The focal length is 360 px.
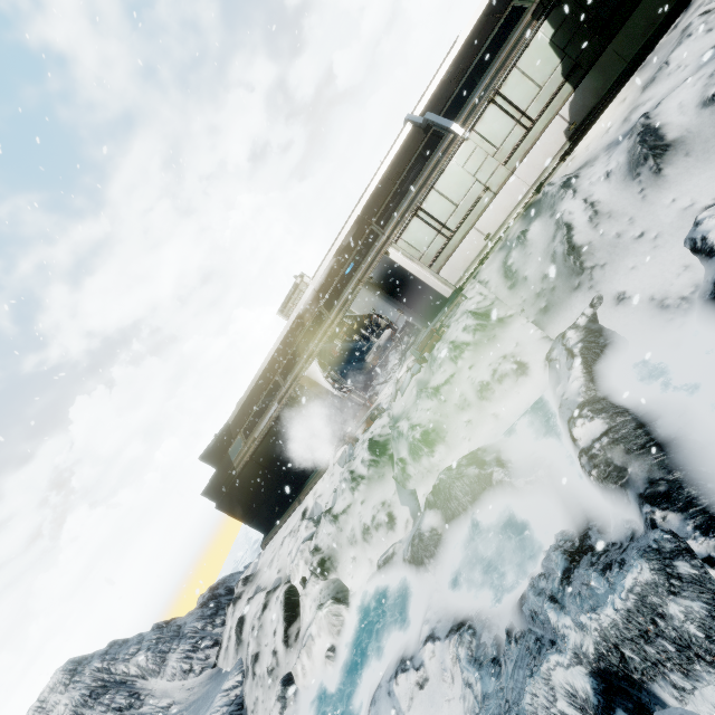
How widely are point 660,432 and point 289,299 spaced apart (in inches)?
647

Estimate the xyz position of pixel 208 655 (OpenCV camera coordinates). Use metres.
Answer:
(-5.78, 11.54, 13.85)

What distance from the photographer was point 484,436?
800cm

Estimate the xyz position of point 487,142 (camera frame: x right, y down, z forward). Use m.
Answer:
(3.84, -6.34, 10.55)

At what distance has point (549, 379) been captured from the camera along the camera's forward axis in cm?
723

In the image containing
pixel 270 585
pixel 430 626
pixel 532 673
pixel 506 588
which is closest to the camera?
pixel 532 673

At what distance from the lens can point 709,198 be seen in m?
5.88

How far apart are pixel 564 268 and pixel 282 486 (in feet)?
45.2

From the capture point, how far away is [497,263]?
35.8 feet

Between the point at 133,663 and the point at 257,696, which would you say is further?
the point at 133,663

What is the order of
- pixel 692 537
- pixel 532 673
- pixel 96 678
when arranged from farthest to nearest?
pixel 96 678 → pixel 532 673 → pixel 692 537

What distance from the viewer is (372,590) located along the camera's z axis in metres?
8.74

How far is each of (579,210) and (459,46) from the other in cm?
862

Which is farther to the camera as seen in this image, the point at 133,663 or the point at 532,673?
the point at 133,663

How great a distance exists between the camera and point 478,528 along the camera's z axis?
6.83m

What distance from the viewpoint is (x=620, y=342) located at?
6.18 meters

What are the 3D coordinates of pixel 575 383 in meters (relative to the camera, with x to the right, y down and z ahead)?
(3.84, 0.46, 6.28)

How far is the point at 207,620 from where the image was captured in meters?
15.0

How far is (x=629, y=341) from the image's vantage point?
19.9 feet

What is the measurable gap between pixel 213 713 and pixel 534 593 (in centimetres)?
1208

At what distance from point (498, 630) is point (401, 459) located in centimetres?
456

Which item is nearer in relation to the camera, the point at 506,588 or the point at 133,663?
the point at 506,588

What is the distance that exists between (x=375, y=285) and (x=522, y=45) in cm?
771
